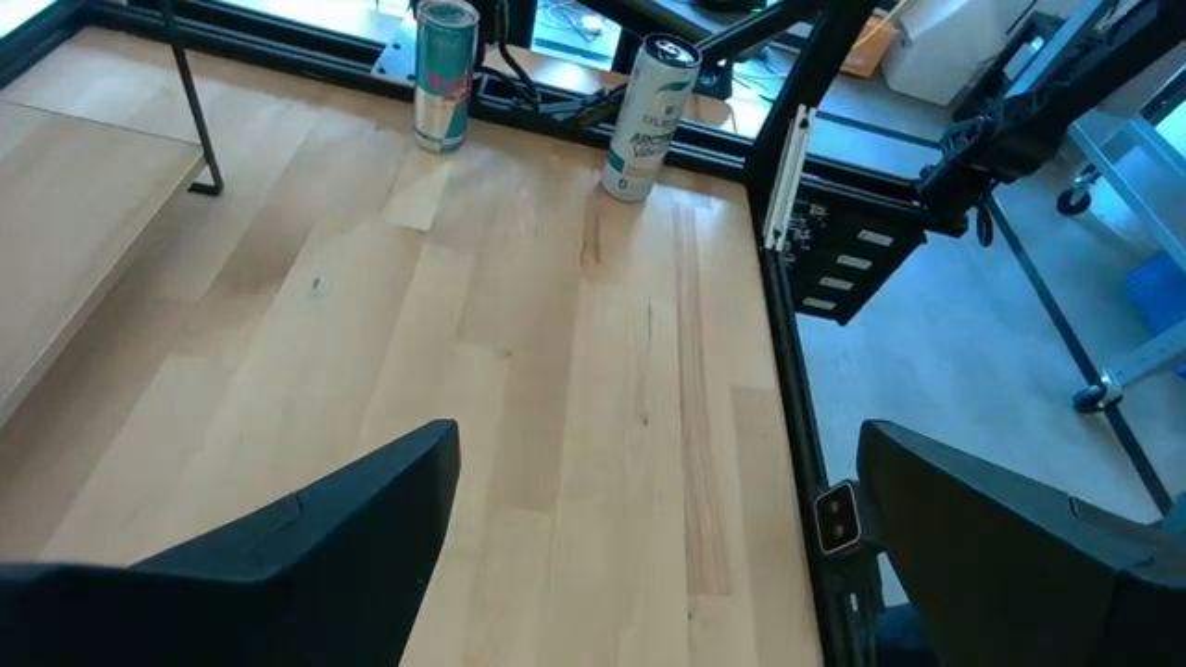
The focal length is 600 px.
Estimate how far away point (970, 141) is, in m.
0.677
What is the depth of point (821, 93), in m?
0.622
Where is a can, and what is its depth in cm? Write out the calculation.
Position in the image: (664, 73)
Opposite edges: (622, 200), (676, 38)
Size in pixels = √((676 − 622)² + (200 − 38)²) = 171 px
Real size ≈ 15.9 cm
Depth = focal length × real size ÷ size in pixels = 600 × 15.9 ÷ 171 = 55.8 cm
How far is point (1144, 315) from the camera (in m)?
2.309
